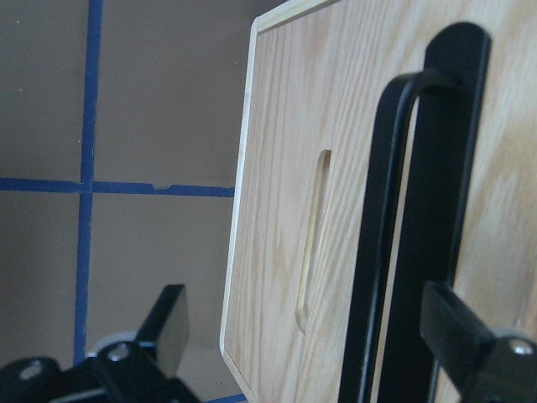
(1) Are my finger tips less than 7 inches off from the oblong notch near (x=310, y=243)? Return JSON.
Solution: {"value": true}
